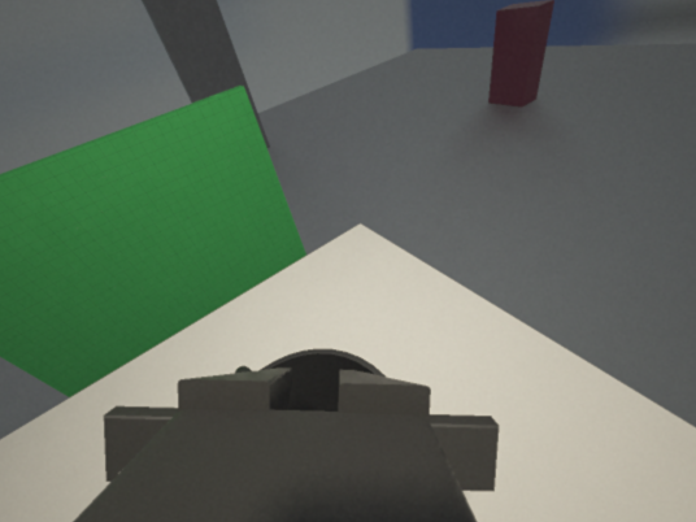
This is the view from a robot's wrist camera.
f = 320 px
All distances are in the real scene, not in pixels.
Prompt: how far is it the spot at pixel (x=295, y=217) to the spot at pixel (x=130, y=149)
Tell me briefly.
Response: Roughly 1619 mm in a straight line.

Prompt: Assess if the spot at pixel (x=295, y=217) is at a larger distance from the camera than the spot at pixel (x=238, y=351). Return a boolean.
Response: true

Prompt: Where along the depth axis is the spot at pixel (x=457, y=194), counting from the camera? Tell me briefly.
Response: Estimated at 1920 mm.

